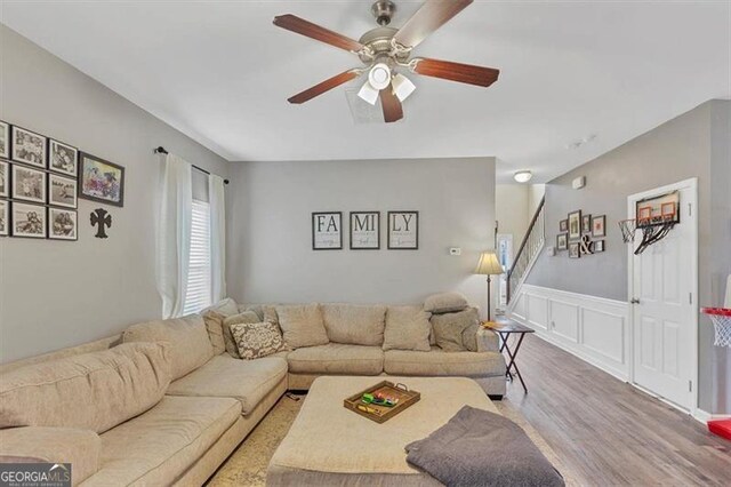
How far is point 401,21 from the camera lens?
183cm

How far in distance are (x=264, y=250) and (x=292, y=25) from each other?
11.2 feet

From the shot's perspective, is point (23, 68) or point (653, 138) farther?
point (653, 138)

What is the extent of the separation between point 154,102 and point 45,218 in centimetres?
127

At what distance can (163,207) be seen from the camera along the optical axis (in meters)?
3.13

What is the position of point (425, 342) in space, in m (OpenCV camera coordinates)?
(0.62, 1.02, 3.48)

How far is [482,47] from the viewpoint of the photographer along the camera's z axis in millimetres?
2025

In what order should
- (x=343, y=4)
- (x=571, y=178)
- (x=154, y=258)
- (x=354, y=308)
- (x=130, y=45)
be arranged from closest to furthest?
1. (x=343, y=4)
2. (x=130, y=45)
3. (x=154, y=258)
4. (x=354, y=308)
5. (x=571, y=178)

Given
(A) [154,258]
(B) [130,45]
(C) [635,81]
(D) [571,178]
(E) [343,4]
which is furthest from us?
(D) [571,178]

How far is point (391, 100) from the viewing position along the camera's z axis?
2023 mm

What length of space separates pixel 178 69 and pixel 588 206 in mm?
4868

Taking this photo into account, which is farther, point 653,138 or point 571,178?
point 571,178

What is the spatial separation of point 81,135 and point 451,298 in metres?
3.52

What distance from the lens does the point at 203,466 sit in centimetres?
194

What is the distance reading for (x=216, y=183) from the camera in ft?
13.3

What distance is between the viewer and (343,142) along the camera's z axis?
3756mm

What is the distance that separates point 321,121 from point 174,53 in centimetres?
133

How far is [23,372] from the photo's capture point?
163cm

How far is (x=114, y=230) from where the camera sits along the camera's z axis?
2619 millimetres

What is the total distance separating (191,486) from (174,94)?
267 centimetres

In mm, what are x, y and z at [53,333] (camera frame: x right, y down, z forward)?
(-1960, 563, 2107)

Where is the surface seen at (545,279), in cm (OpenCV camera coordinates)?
(306, 61, 570)
